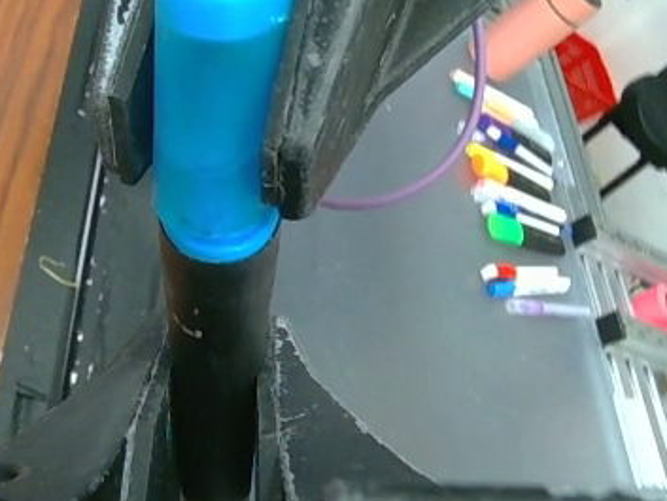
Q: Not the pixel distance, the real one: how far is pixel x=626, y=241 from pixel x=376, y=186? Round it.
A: They're about 14 inches apart.
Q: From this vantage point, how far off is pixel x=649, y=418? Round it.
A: It's roughly 29 inches from the lens.
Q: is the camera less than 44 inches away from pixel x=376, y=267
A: yes
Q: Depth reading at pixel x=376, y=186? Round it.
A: Roughly 25 inches from the viewpoint.
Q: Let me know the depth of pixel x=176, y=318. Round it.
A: It's 4 inches away.
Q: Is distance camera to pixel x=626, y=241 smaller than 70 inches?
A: yes
